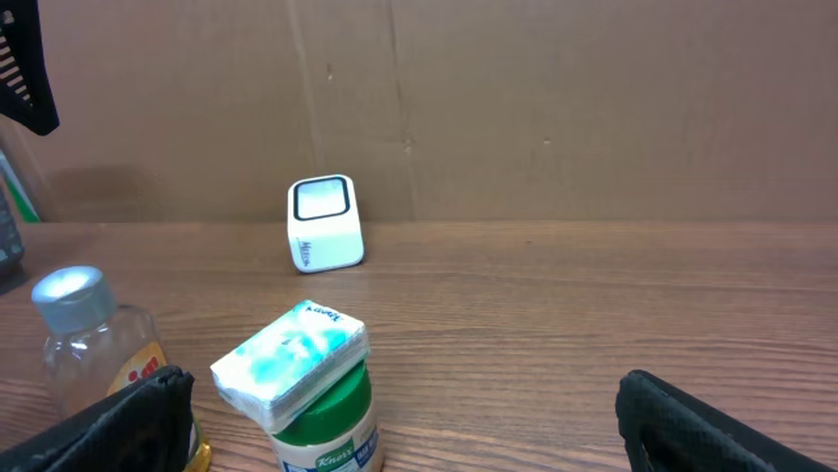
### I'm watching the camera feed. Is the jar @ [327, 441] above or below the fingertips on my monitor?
below

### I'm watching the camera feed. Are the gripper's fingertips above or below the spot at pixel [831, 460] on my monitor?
above

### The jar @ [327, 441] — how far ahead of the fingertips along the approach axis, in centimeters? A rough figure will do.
9 centimeters

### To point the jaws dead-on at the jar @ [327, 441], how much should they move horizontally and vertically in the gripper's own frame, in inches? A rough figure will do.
left by 2 inches; down by 5 inches

